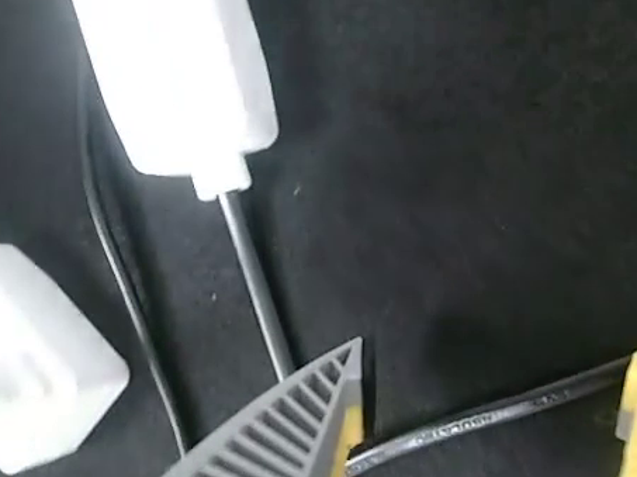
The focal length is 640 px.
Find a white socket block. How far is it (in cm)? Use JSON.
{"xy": [33, 355], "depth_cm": 13.6}
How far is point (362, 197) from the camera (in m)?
0.133
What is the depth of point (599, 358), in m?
0.121
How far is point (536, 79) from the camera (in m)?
0.122
